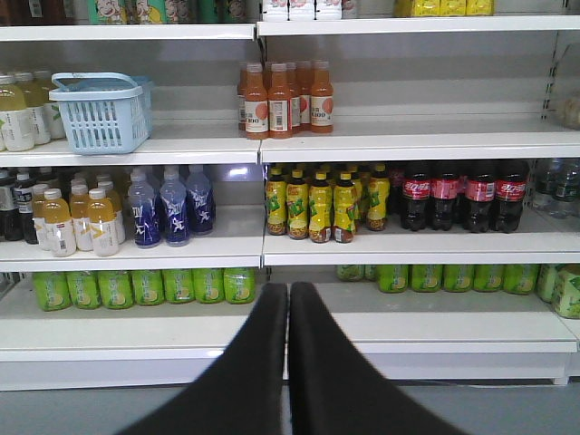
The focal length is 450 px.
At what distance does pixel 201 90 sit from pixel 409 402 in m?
1.43

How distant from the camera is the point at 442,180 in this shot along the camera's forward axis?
4.244ft

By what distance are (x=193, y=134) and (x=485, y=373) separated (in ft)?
3.61

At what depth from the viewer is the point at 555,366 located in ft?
4.29

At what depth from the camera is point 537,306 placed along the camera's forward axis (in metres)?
1.41

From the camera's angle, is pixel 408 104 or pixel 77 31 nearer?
pixel 77 31

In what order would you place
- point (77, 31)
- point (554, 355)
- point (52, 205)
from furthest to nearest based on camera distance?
point (554, 355)
point (52, 205)
point (77, 31)

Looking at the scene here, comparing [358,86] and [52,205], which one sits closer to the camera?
[52,205]

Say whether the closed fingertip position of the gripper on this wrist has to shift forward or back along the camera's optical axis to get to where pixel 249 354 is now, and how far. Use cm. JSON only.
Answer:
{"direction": "back", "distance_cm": 3.9}

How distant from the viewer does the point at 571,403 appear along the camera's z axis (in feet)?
4.10

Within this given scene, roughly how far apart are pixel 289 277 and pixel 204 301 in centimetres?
30.8

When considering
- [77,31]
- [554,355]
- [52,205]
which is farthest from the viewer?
[554,355]

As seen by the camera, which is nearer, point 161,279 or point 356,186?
point 356,186

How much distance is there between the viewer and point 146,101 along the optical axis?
120.7 centimetres

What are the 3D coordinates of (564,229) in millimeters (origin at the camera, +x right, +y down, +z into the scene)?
(825, 77, 1347)

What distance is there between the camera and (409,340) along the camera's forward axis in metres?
1.27

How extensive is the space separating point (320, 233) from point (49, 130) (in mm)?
796

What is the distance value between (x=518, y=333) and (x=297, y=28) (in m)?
1.04

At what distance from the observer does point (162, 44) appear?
4.468 ft

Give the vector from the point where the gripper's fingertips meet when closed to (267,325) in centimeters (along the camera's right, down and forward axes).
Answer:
(-0.4, -0.5, -2.9)

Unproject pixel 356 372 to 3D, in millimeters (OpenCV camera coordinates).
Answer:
(12, 28, 76)

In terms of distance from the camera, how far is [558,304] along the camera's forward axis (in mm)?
1363

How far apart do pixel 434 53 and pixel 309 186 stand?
572mm

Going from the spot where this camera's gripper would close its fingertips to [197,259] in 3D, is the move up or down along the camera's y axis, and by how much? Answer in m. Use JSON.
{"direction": "down", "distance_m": 0.124}

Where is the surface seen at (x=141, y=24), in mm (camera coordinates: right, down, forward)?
(-342, -422, 1054)

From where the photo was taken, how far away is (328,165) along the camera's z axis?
125.9 centimetres

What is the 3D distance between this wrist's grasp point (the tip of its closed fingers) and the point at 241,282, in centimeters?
133.0
